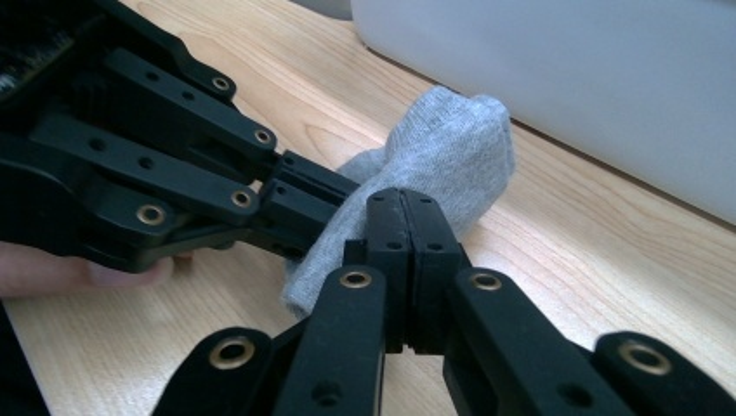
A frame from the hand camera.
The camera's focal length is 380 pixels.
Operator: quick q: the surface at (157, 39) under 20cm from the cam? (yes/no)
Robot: Yes
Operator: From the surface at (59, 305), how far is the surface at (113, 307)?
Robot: Just about 2.1cm.
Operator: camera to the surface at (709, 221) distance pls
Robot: It's 14.9cm away.
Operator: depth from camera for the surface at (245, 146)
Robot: 11.2cm, roughly.
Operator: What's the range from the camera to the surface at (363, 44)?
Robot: About 22.7cm from the camera.
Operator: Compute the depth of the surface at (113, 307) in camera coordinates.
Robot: It's about 13.8cm away.
